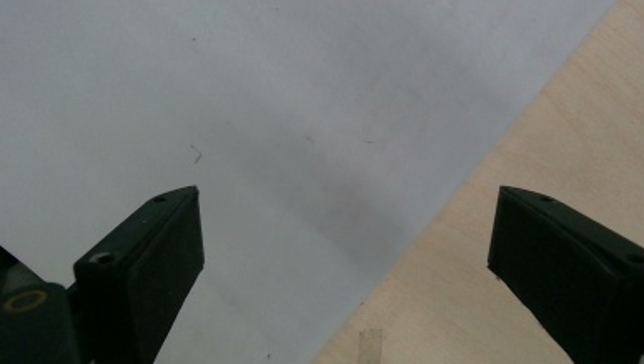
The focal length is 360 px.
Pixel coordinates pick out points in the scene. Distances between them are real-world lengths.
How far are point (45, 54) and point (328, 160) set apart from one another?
0.147m

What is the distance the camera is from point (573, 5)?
0.526 ft

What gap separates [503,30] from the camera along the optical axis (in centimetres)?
16.2

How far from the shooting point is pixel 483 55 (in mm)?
163

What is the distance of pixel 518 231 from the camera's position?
0.292 feet

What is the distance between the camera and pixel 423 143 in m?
0.166

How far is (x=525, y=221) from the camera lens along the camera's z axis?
0.087 m

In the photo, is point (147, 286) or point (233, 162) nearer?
point (147, 286)

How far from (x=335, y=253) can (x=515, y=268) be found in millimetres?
92

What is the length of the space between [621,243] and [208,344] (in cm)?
17.0

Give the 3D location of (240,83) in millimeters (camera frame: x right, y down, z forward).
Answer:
(-38, -46, 168)

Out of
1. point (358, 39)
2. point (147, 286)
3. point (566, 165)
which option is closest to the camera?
point (147, 286)

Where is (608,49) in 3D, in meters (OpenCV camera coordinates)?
(0.142, -0.066, 0.182)

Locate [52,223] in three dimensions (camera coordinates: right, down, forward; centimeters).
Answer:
(-13.5, 2.1, 17.6)

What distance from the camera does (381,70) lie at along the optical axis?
16.5 cm

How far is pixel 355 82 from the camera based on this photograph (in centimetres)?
16.6

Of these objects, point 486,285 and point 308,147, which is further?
point 486,285

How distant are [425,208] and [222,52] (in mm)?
119

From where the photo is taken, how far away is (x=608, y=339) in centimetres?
6.6

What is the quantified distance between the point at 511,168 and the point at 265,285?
137mm

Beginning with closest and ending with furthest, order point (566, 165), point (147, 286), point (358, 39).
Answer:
point (147, 286)
point (358, 39)
point (566, 165)

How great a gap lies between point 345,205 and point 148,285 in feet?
0.360

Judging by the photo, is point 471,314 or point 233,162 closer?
point 233,162
